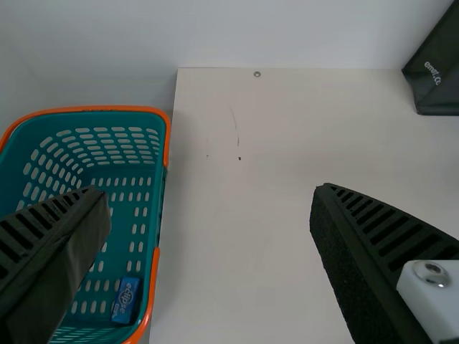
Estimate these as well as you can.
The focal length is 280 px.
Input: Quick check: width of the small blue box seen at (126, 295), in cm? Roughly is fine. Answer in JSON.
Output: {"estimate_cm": 4}
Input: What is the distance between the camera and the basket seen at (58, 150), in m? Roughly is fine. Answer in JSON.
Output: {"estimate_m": 0.54}
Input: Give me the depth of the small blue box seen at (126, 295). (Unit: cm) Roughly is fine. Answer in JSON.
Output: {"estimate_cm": 50}
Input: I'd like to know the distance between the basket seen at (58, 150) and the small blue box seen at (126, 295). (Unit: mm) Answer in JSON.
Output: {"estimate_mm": 307}
